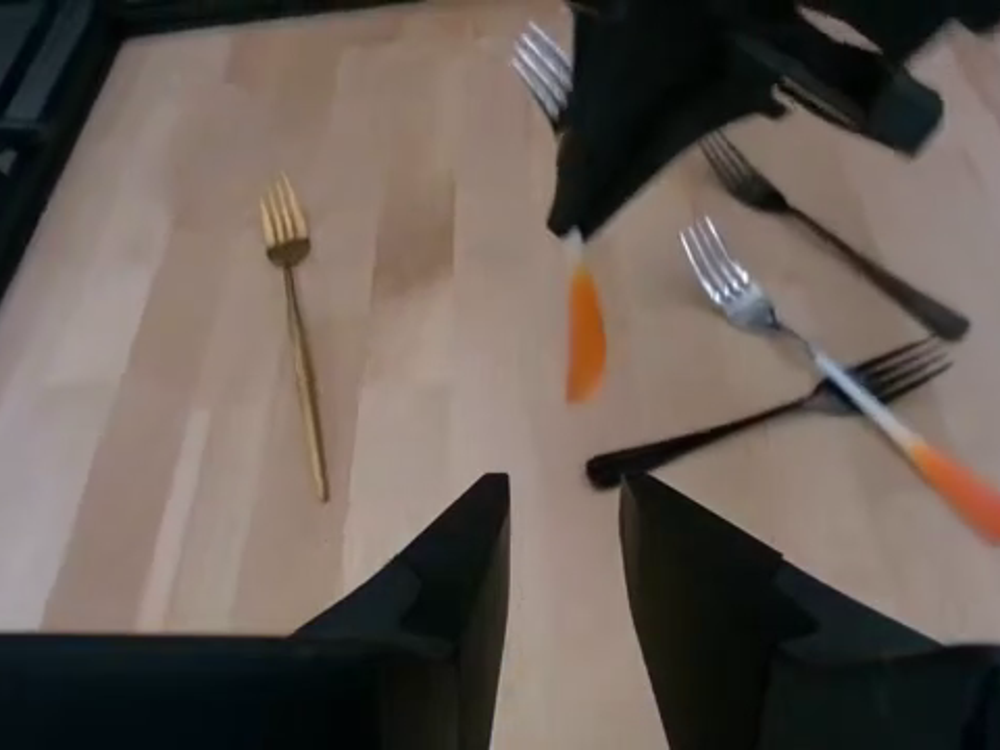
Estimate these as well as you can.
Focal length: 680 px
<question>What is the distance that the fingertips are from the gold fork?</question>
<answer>Distance from the fingertips to the gold fork: 373mm.</answer>
